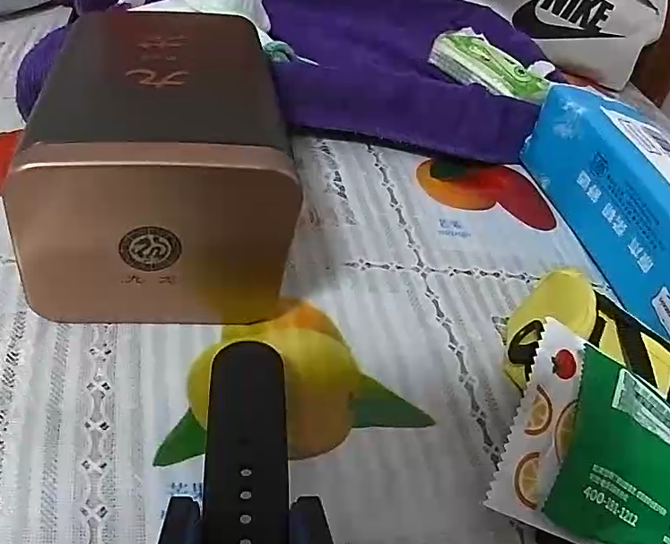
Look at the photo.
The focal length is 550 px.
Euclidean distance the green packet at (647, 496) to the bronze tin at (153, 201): 0.170 meters
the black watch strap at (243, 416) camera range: 0.133 meters
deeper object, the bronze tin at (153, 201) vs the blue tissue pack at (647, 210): The blue tissue pack
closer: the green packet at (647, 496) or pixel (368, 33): The green packet at (647, 496)
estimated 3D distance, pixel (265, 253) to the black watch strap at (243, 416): 0.050 meters
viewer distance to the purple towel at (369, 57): 0.361 meters
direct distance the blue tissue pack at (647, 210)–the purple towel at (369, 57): 0.211 meters
